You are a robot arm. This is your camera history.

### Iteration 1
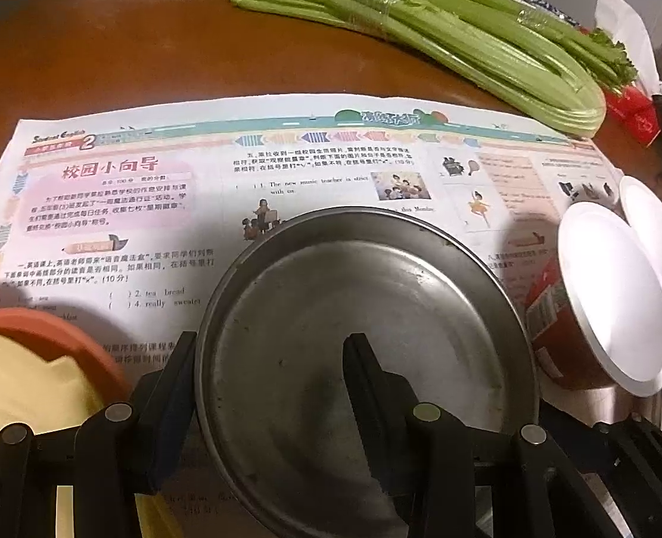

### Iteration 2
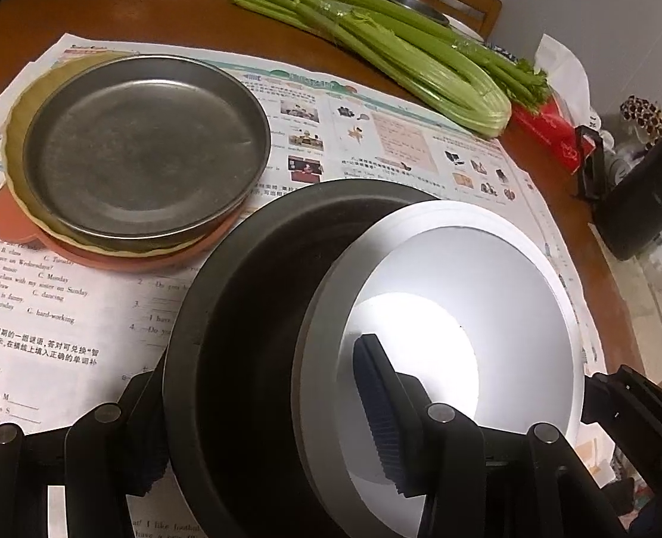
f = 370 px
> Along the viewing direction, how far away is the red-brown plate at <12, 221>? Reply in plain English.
Somewhere near 128 mm.
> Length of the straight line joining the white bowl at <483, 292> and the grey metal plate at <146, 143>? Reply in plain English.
About 190 mm apart.
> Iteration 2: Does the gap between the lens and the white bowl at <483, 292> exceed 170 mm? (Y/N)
N
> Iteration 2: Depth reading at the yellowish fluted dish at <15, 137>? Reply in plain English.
Roughly 129 mm from the viewpoint.
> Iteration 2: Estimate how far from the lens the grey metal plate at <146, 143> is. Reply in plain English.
184 mm or so.
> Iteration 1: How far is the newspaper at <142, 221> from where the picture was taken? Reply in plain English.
Around 168 mm.
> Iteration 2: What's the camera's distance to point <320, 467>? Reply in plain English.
About 72 mm from the camera.
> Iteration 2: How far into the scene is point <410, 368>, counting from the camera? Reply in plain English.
Depth: 139 mm.
